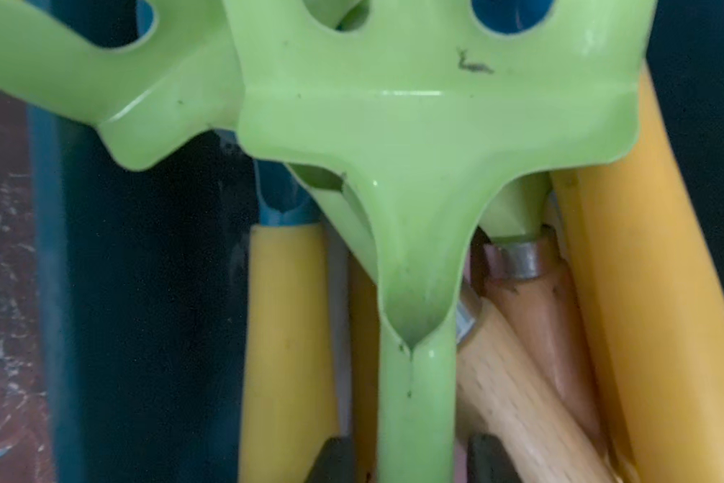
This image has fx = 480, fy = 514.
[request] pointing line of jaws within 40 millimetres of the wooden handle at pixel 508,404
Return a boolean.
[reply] true
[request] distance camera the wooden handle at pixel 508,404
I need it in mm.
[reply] 96 millimetres
